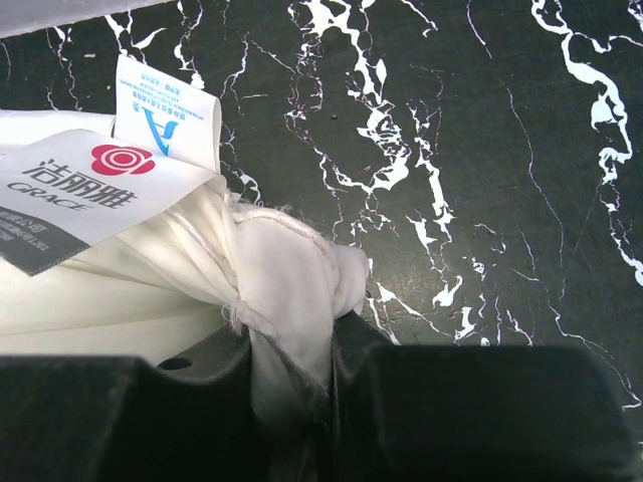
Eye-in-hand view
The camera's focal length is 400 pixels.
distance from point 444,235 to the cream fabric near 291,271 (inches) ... 5.6
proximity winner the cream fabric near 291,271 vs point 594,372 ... point 594,372
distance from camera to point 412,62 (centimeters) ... 24.7
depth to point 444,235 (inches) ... 9.1
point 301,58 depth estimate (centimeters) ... 24.9
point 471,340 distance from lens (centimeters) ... 22.2
